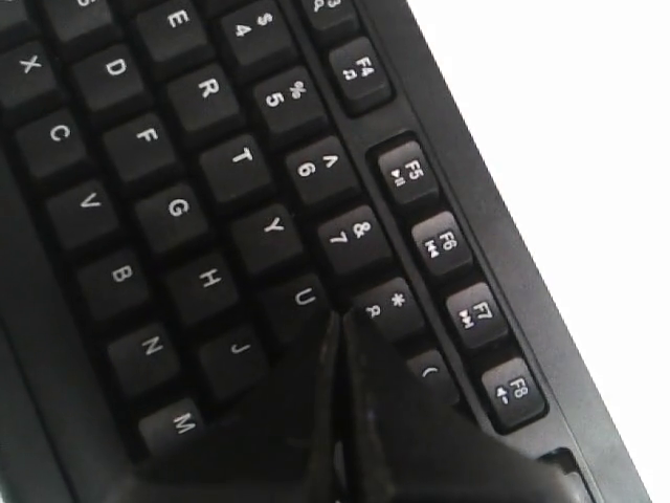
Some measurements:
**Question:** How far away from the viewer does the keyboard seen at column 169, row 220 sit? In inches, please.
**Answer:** Roughly 4.9 inches.

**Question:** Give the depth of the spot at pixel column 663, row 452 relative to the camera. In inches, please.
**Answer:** Roughly 5.7 inches.

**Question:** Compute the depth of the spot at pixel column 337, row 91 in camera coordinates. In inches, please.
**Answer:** Roughly 5.1 inches.

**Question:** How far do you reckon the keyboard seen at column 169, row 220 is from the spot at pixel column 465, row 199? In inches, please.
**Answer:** Roughly 2.8 inches.

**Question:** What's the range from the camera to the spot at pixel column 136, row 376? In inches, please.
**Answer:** Roughly 4.8 inches.

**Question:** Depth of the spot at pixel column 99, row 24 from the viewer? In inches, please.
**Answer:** Roughly 5.0 inches.

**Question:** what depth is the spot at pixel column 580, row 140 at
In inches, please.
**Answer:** Roughly 5.9 inches.

